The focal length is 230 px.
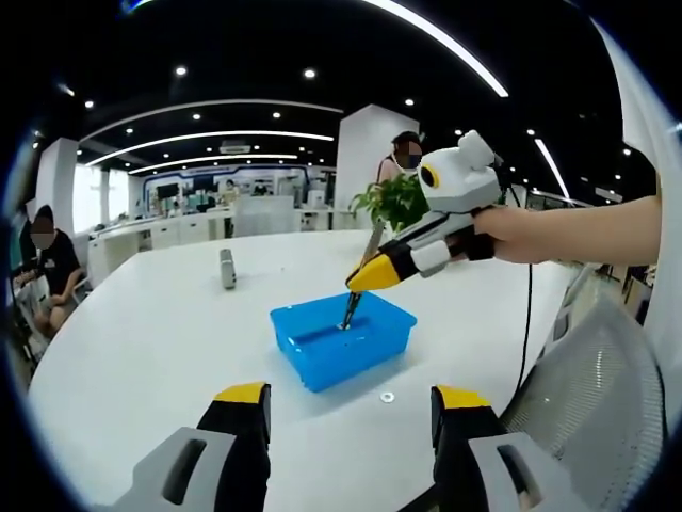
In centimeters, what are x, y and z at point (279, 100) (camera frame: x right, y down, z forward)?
(-122.3, -294.6, 276.0)

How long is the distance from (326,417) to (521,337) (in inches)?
15.03

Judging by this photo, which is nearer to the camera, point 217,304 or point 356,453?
point 356,453

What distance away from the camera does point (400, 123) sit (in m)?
2.859

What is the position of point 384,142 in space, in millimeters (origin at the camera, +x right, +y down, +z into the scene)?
(460, -1969, 2852)

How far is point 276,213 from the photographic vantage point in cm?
167.3

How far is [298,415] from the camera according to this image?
19.5 cm

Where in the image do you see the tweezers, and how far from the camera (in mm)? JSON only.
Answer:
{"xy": [352, 310], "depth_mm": 232}

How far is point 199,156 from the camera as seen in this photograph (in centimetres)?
379.1

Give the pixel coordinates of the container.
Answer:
(319,356)

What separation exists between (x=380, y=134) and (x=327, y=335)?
3.312m

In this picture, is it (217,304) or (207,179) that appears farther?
(207,179)

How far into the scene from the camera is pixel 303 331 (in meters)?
0.318

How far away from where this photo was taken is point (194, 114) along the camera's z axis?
7.851 ft

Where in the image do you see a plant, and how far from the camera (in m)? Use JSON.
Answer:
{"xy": [394, 201], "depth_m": 0.728}

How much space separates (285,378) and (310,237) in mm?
893

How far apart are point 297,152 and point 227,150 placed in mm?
1707

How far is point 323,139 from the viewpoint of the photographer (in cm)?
433.7

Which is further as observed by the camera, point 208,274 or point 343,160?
point 343,160

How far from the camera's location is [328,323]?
1.126 ft
